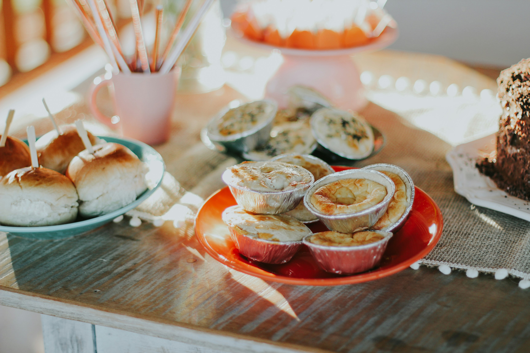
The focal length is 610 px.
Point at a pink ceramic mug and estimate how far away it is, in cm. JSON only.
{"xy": [139, 105], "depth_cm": 74.2}
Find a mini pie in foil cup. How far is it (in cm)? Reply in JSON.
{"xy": [266, 198], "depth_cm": 51.6}
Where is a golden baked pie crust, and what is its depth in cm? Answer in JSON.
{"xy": [347, 196], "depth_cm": 53.3}
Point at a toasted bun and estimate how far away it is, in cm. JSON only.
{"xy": [106, 178], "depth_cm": 57.0}
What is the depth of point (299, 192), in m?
0.525
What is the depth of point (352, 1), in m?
0.843
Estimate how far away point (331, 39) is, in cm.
79.0
